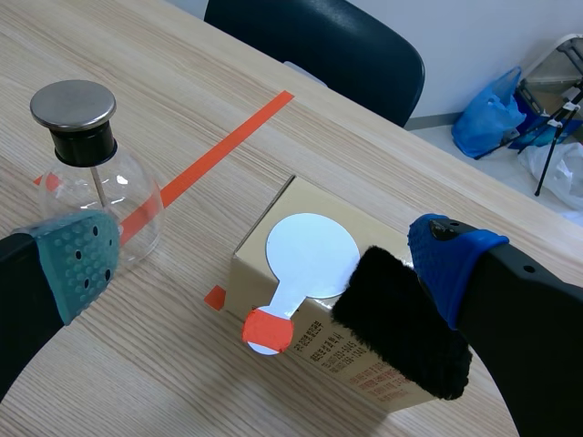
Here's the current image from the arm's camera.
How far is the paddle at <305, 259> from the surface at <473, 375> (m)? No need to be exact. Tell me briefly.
Roughly 0.22 metres in a straight line.
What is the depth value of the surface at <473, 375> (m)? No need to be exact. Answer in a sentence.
It's 0.34 metres away.
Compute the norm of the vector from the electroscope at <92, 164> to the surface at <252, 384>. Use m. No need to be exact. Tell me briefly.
Around 0.21 metres, point to point.
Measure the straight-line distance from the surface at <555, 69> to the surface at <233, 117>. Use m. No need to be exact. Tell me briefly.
approx 1.92 metres
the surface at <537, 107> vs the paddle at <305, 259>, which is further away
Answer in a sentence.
The surface at <537, 107> is the farther one.
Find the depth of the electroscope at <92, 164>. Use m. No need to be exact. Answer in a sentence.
It's 0.25 metres away.
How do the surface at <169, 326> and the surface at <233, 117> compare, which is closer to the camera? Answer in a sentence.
It's the surface at <169, 326>.
